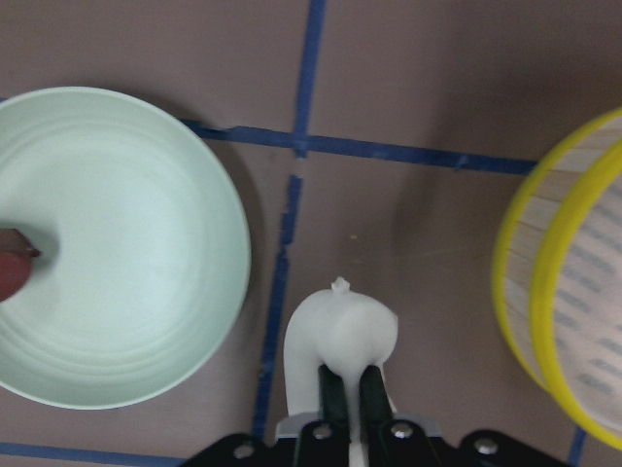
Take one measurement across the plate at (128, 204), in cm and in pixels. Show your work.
True size: about 19.3 cm
Edge pixels: (124, 94), (124, 405)
Size in pixels = 405 - 94 = 311 px
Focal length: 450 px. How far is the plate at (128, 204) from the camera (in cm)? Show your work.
Depth = focal length * true size / size in pixels = 450 * 19.3 / 311 = 27.9 cm
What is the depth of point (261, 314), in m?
0.31
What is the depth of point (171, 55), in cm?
28.2
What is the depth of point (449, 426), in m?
0.34
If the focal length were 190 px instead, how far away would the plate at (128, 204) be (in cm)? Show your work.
Depth = focal length * true size / size in pixels = 190 * 19.3 / 311 = 11.8 cm
